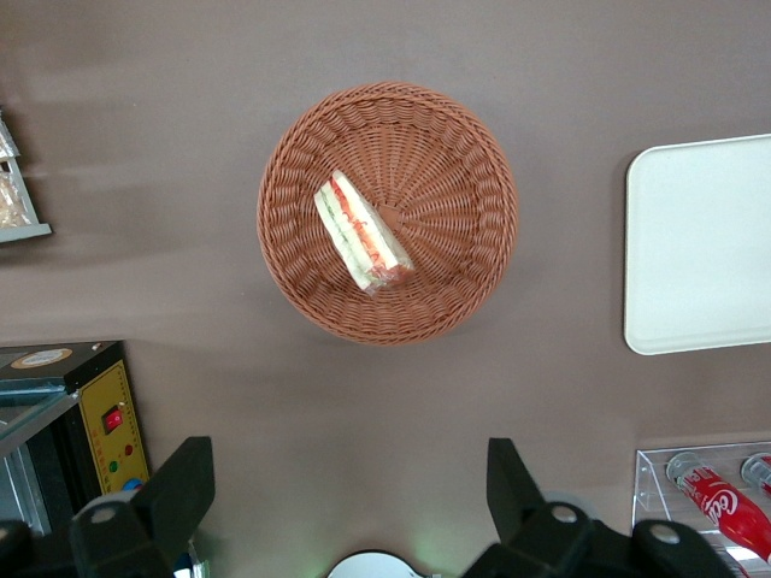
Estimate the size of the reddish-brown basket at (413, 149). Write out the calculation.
Actual size ≈ 28.9 cm
Edge pixels: (387, 82), (387, 343)
Size in pixels = 343 - 82 = 261 px
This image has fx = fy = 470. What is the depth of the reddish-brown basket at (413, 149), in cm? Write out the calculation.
Distance from the camera = focal length × actual size / size in pixels = 470 × 28.9 / 261 = 52.0 cm
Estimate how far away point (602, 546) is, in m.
0.100
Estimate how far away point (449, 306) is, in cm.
56.4
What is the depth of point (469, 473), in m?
0.670
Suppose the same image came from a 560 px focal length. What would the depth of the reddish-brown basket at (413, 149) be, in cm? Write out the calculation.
Distance from the camera = focal length × actual size / size in pixels = 560 × 28.9 / 261 = 62.0 cm
